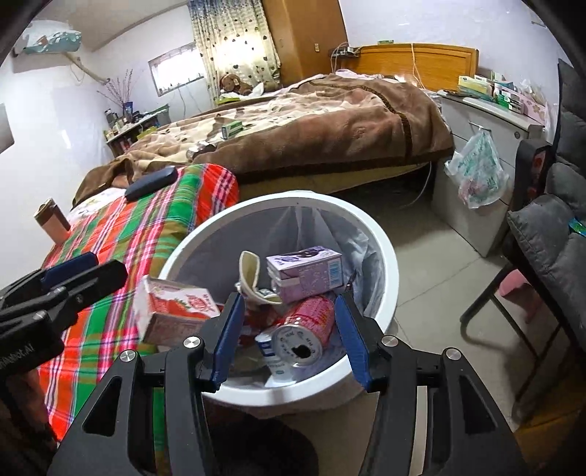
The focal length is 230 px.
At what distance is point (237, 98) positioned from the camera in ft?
6.41

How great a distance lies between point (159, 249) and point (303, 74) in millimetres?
2027

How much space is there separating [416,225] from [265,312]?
0.85 metres

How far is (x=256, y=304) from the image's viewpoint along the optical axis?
24.6 cm

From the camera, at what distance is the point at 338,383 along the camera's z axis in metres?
0.12

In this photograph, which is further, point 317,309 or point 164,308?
point 317,309

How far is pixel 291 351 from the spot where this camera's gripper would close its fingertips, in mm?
82

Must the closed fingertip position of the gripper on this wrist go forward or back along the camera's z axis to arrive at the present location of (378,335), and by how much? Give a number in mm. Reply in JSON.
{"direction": "back", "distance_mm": 51}

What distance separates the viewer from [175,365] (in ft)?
0.20

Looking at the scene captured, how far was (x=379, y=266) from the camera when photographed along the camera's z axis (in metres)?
0.19

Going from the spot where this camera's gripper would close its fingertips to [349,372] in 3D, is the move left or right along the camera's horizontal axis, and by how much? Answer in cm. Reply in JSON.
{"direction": "right", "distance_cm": 3.8}

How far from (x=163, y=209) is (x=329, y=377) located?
13.53 inches

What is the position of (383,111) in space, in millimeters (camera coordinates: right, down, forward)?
(359, -491, 681)

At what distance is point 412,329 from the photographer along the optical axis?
57.0 cm

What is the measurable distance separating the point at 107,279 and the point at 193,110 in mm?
2792

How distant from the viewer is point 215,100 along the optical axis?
209.2 centimetres

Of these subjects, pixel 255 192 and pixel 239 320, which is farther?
pixel 255 192

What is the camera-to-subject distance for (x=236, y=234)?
0.29m

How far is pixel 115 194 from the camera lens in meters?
0.71

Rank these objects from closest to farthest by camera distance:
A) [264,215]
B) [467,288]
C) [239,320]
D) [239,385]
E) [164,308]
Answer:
[239,320] → [164,308] → [239,385] → [264,215] → [467,288]

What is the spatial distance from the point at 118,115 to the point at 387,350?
3.08 metres

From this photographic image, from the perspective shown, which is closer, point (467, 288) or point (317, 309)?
point (317, 309)

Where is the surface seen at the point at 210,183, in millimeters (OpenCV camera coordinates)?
(-176, -139, 487)

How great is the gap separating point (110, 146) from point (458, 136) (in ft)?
9.46

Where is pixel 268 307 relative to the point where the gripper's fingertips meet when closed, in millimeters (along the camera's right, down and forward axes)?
(-23, 37, 128)

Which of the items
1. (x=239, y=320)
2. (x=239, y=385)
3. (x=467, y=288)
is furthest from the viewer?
(x=467, y=288)

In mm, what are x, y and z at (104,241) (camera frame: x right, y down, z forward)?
(-342, -5, 324)
